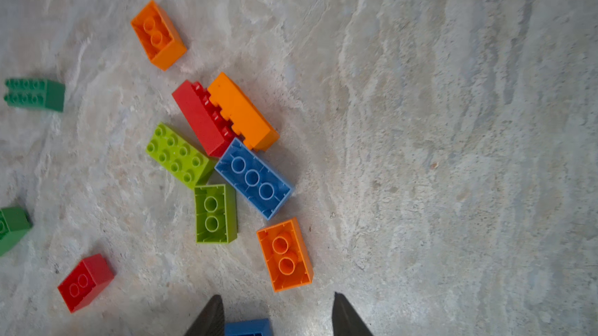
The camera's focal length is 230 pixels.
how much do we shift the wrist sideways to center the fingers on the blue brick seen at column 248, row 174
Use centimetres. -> The off-center distance of the blue brick seen at column 248, row 174 from the gripper centerline is 2.3 cm left.
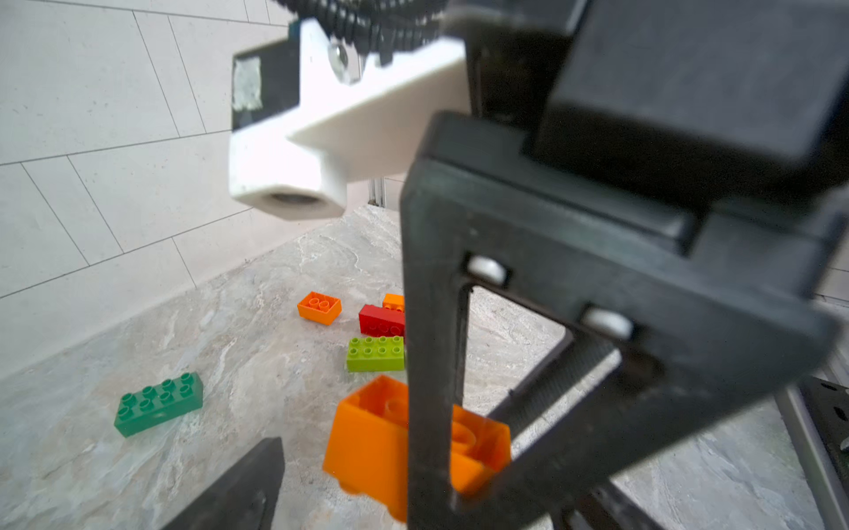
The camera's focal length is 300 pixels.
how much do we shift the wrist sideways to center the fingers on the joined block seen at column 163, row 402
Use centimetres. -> The off-center distance of the joined block seen at column 163, row 402 from the gripper centerline is 23.2 cm left.
